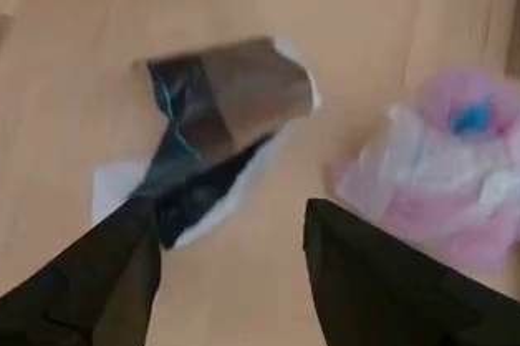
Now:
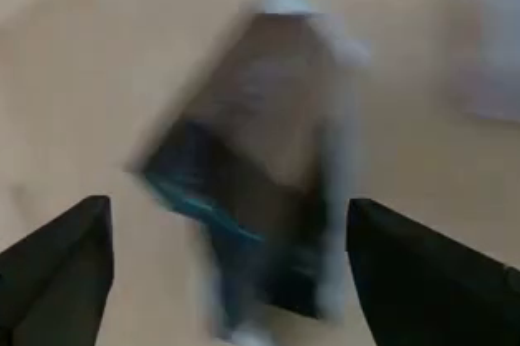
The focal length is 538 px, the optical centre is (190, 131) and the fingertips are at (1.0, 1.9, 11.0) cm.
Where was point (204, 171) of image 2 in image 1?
[188, 97]
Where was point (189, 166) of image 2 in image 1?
[183, 92]
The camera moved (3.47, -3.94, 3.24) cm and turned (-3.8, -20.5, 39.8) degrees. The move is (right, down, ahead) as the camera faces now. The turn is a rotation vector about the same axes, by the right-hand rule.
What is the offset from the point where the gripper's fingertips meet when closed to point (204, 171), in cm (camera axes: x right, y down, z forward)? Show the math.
Same point in image 1: (188, 97)
Lens distortion: small
With the camera's turn undone = (188, 97) rotated by (3.8, 20.5, -39.8) degrees = (337, 3)
Disparity in y = 3 − 171 = -168 px
Pixels from centre = 3 − 131 = -128 px
Depth = (focal length × move down − pixels from centre × move ahead) ÷ disparity = (538 × (-3.94) − (-128) × 3.24) ÷ (-168) = (-2119.72 − (-414.72)) ÷ (-168) = -1705 ÷ (-168) = 10.1 cm
Right of the camera = (x − centre x) × depth ÷ focal length = (204 − 190) × 10.1 ÷ 538 = 0.3 cm
Down from the camera = (y − centre y) × depth ÷ focal length = (171 − 131) × 10.1 ÷ 538 = 0.8 cm
From the fingertips = (right, down, depth) − fingertips = (0.3, 0.8, 10.1) − (1.0, 1.9, 11.0) = (-0.7, -1.1, -0.9) cm
Would closing now pinch that exact spot? maybe
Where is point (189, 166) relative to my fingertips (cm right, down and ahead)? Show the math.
Same point in image 1: (183, 92)
Lens distortion: small
With the camera's turn undone = (183, 92) rotated by (3.8, 20.5, -39.8) degrees = (329, 3)
Disparity in y = 3 − 166 = -163 px
Pixels from centre = 3 − 131 = -128 px
Depth = (focal length × move down − pixels from centre × move ahead) ÷ disparity = (538 × (-3.94) − (-128) × 3.24) ÷ (-163) = (-2119.72 − (-414.72)) ÷ (-163) = -1705 ÷ (-163) = 10.5 cm
Right of the camera = (x − centre x) × depth ÷ focal length = (189 − 190) × 10.5 ÷ 538 = 0.0 cm
Down from the camera = (y − centre y) × depth ÷ focal length = (166 − 131) × 10.5 ÷ 538 = 0.7 cm
From the fingertips = (right, down, depth) − fingertips = (0.0, 0.7, 10.5) − (1.0, 1.9, 11.0) = (-1.0, -1.2, -0.5) cm
Would closing now pinch that exact spot? maybe
